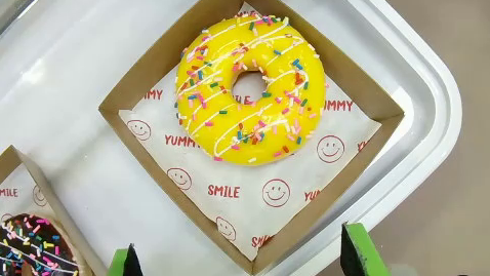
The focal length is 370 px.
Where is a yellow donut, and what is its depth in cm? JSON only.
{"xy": [258, 132], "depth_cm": 20.8}
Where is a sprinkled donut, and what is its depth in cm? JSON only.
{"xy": [28, 238], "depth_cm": 21.9}
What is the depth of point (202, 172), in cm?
24.1
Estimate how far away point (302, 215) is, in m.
0.217
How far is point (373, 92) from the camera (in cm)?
21.0
